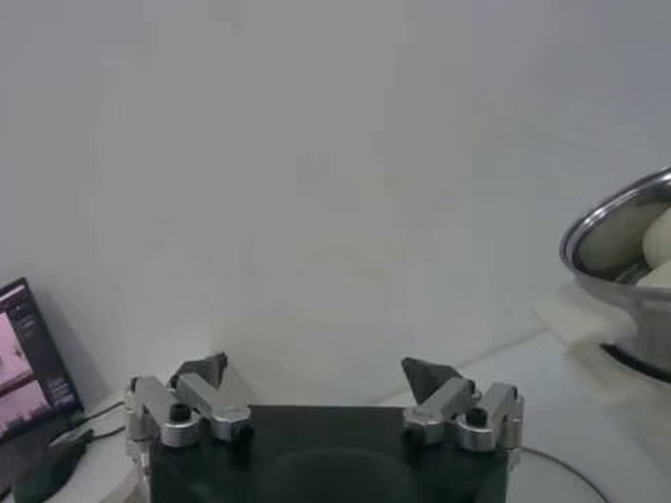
Please tell me the depth of pixel (84, 26) as seen from the camera. I need it in millimetres. Number only.

659

depth from camera for pixel (495, 380)
I need it in millimetres. Number only.

650

Tell me how far into the scene pixel (265, 79) sits, measured from the camera. I need it in millimetres. Number only.

658

Where along the depth axis is pixel (569, 85), counting from the camera in millimetres? Number only.

635

How far is pixel (353, 323) from where the picture was taken in millimetres? Number only.

724

What depth does the camera see pixel (160, 134) at in millimetres? Number only.

682

How far does pixel (473, 252) lie from the point of view of this shot in millimetres? Number only.

692

